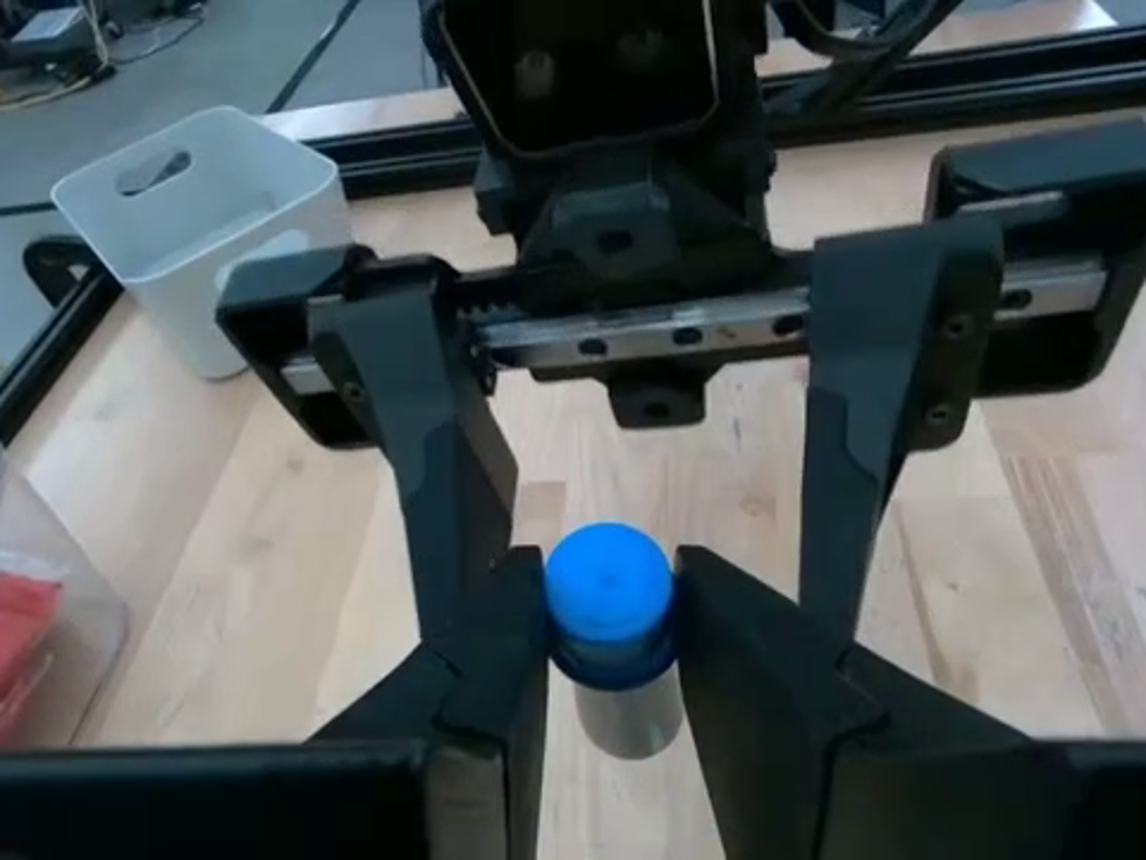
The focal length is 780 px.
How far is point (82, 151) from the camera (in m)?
3.090
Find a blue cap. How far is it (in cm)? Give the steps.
Pixel: (610, 569)
Edge pixels: (547, 582), (672, 582)
Size in pixels = 672 - 547 = 125 px
Physical size: about 1.5 cm
Depth = focal length * physical size / size in pixels = 780 * 1.5 / 125 = 9.4 cm
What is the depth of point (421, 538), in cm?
13.9
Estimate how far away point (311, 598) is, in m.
0.347
